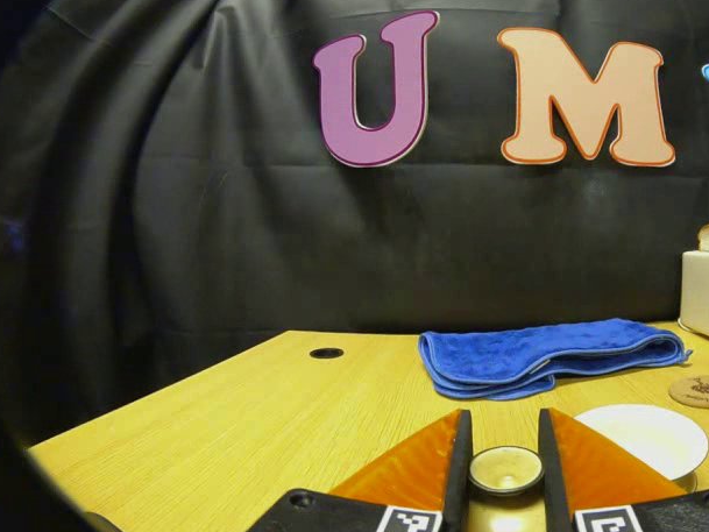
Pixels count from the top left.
Give a pixel on a folded blue towel, and its distance along the optical axis in centimetres.
x=547, y=353, 36.8 cm

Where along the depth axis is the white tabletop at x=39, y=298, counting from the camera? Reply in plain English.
No white tabletop in view, so I can't say.

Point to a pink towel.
I don't see a pink towel.

Point to the wooden tabletop, then give the depth in centimetres.
x=250, y=418, 33.8 cm

Point to the round coaster, then give the depth in centimetres.
x=708, y=391, 22.7 cm

